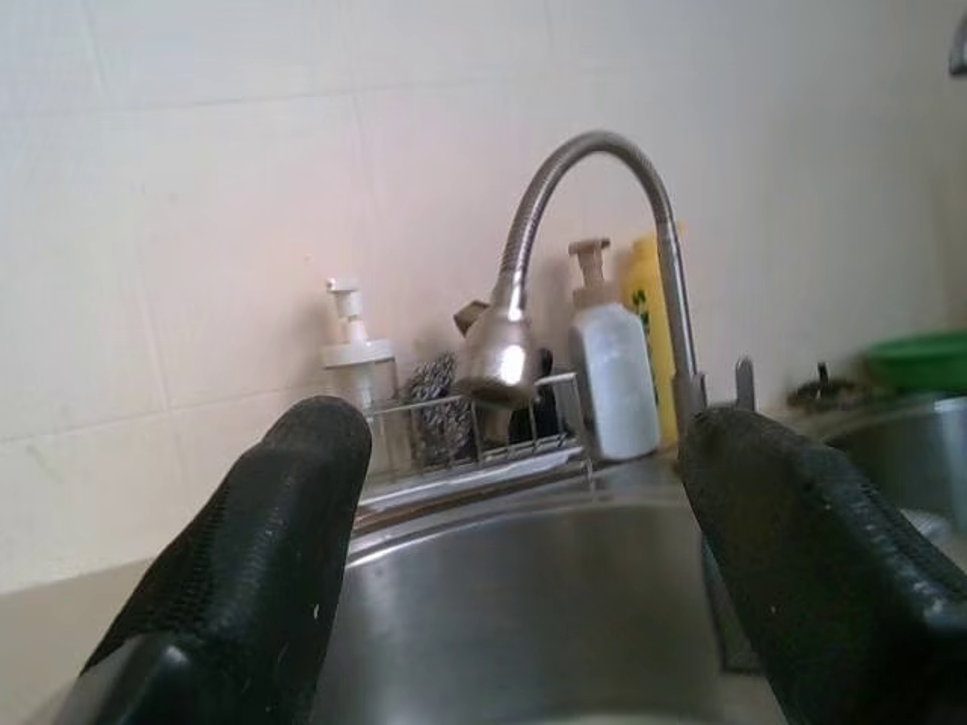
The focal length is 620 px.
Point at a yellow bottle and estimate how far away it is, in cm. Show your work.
Pixel: (642, 295)
Edge pixels: (635, 241), (664, 446)
Apparent size = √((664 − 635)² + (446 − 241)²) = 207 px
Actual size ≈ 18.6 cm
Distance = focal length × actual size / apparent size = 620 × 18.6 / 207 = 55.7 cm
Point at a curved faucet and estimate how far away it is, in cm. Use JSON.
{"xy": [499, 361], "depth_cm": 27.7}
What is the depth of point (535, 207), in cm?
33.2
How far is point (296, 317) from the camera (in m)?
0.501
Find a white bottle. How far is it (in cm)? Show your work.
Pixel: (609, 354)
Edge pixels: (589, 241), (627, 458)
Apparent size = √((627 − 589)² + (458 − 241)²) = 220 px
Actual size ≈ 18.6 cm
Distance = focal length × actual size / apparent size = 620 × 18.6 / 220 = 52.4 cm
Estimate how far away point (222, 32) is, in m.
0.487
